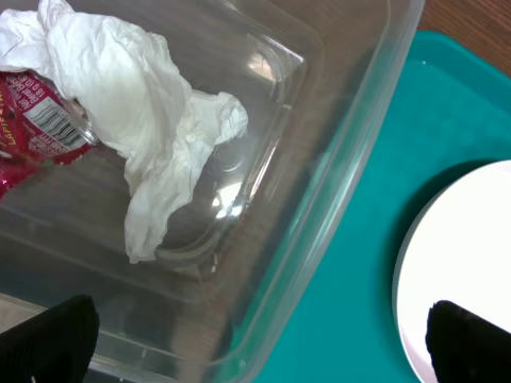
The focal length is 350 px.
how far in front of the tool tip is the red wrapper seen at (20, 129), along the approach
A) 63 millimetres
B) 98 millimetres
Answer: B)
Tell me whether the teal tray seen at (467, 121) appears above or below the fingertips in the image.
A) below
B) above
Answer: B)
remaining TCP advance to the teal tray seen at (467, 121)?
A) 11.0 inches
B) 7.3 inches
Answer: B)
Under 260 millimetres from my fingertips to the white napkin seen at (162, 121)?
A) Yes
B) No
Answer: A)
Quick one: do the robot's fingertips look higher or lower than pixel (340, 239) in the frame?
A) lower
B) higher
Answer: A)
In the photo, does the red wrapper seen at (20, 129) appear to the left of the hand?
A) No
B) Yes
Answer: B)
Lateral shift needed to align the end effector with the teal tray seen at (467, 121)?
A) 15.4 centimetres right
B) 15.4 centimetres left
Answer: A)
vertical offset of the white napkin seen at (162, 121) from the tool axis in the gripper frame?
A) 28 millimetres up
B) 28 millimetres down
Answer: A)
